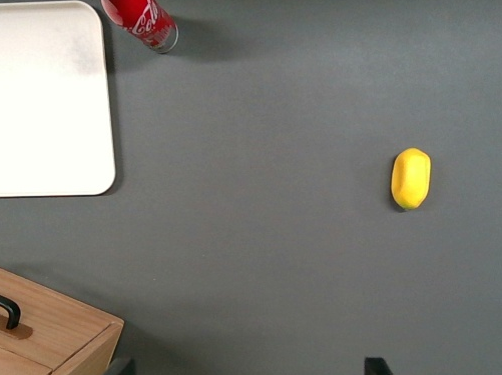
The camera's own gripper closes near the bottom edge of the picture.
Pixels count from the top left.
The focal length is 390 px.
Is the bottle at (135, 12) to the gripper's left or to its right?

My answer: left.

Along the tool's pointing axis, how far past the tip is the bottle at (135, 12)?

It's 30.3 cm.

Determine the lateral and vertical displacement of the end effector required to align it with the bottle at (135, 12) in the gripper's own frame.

You'd move 14.0 cm to the left and 26.2 cm up.

